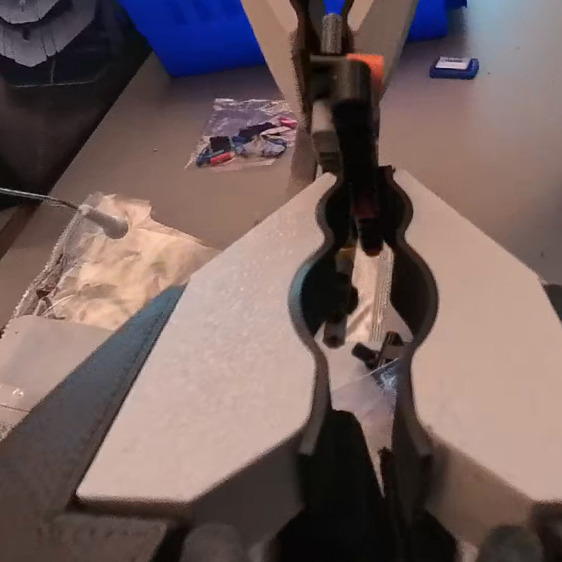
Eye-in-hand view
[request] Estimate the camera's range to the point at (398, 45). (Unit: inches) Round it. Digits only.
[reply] 6
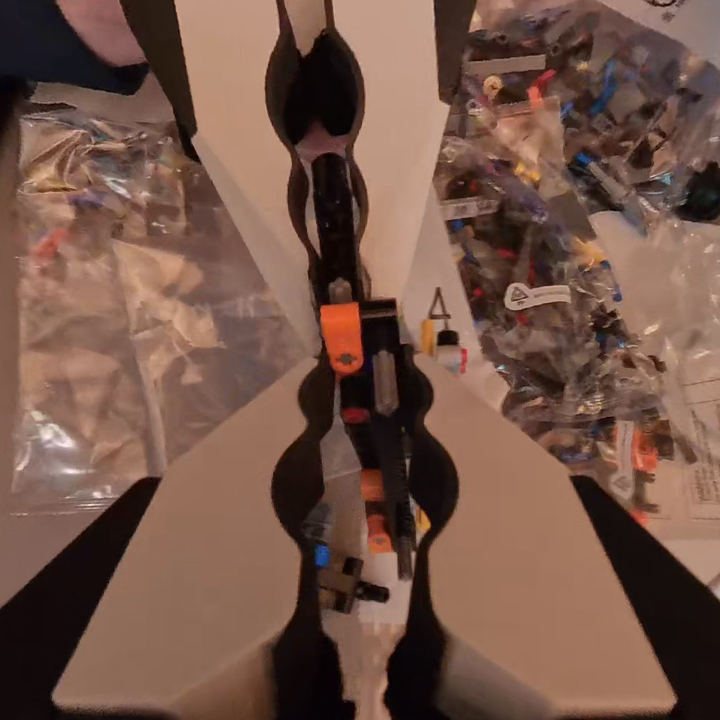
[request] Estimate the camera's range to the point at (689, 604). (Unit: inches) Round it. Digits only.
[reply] 3
